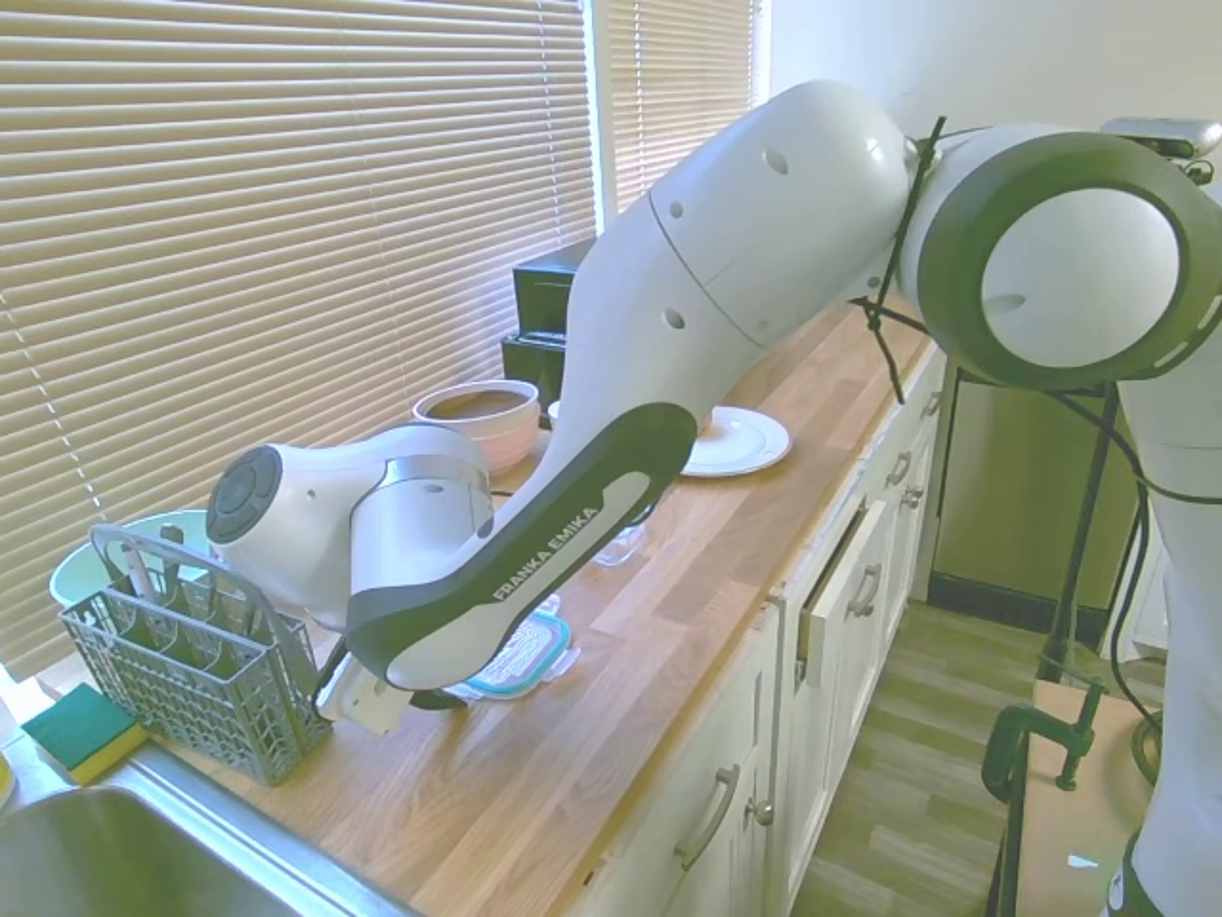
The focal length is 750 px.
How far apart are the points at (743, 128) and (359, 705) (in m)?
0.499
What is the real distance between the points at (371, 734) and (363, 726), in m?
0.015
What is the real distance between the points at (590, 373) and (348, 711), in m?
0.369
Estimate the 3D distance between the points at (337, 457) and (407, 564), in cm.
9.7
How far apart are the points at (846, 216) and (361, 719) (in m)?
0.512
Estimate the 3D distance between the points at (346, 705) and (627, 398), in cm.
37.0
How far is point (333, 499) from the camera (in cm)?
48.2
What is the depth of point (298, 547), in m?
0.480
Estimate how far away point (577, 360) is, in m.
0.395
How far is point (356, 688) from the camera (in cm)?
58.8
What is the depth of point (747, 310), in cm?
36.7
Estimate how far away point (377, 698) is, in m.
0.612
